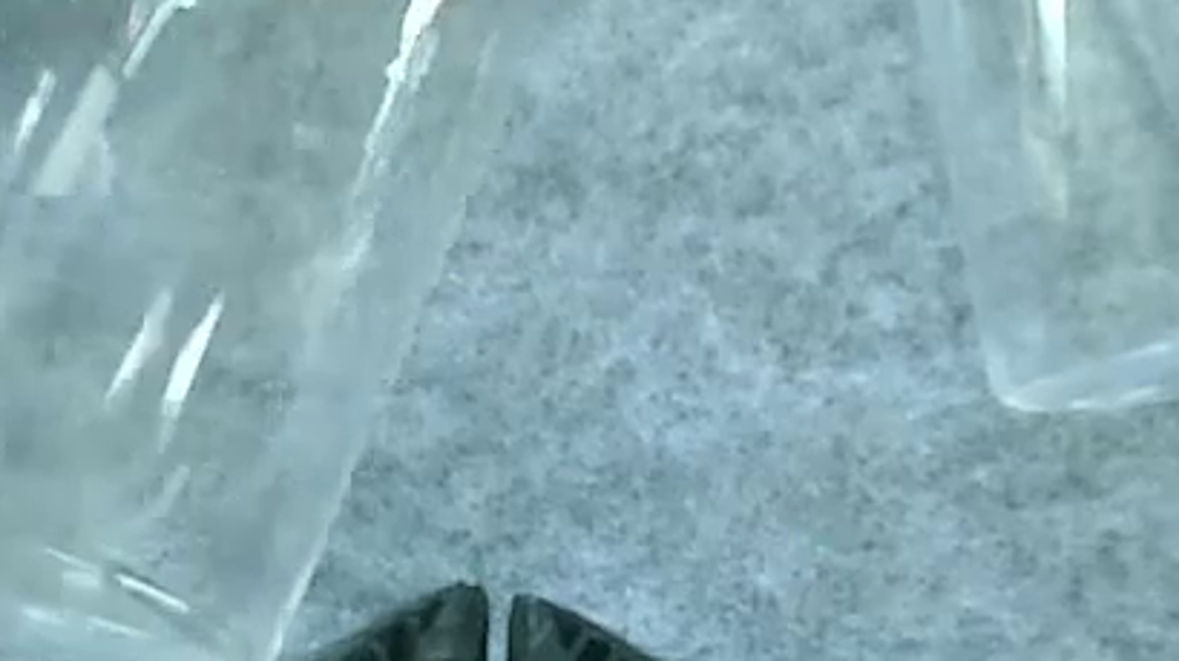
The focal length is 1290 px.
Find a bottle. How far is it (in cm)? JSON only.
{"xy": [93, 472], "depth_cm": 14.1}
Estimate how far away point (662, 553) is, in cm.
13.5
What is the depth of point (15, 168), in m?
0.15
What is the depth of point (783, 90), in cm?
14.1
